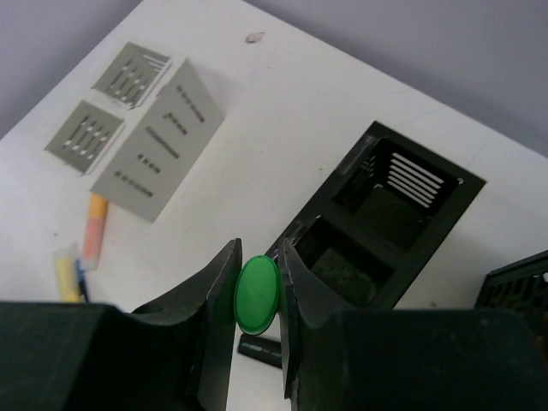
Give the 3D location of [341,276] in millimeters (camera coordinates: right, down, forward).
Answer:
(74, 73, 372)

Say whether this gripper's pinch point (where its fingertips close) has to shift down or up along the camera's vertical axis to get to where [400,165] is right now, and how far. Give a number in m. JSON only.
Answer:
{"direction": "up", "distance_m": 0.059}

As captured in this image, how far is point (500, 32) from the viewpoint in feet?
1.065

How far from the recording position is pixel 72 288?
453mm

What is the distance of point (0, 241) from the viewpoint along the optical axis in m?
0.526

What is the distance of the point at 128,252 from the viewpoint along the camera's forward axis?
468 mm

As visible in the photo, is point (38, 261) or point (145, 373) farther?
point (38, 261)

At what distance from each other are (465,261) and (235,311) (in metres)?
0.345

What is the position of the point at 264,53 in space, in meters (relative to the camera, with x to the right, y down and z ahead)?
(-0.016, -0.249, 0.529)

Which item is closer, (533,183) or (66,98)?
(533,183)

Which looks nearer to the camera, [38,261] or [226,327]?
[226,327]

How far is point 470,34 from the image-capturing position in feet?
1.144

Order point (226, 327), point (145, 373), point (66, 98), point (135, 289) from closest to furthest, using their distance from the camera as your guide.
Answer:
point (145, 373), point (226, 327), point (135, 289), point (66, 98)

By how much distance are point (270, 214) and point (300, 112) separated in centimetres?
15.6

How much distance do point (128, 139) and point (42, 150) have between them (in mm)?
111

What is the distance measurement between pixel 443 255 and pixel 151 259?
36.6 centimetres

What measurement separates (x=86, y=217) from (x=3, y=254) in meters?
0.149

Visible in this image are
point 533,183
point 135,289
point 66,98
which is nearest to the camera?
point 533,183

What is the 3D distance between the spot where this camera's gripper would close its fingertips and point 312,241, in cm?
17.1

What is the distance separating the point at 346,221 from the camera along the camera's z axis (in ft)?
0.918

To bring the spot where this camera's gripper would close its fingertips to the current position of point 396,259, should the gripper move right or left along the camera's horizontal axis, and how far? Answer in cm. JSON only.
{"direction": "right", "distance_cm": 10.2}

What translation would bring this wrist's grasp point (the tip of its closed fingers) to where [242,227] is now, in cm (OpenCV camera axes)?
(-3.5, 0.5, 29.2)

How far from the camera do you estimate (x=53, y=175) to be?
21.53 inches

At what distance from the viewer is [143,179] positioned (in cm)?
41.9

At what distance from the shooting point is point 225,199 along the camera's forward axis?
1.509 ft

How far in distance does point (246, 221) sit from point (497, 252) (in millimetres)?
295

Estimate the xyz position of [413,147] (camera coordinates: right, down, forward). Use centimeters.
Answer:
(12.0, -5.4, 28.7)
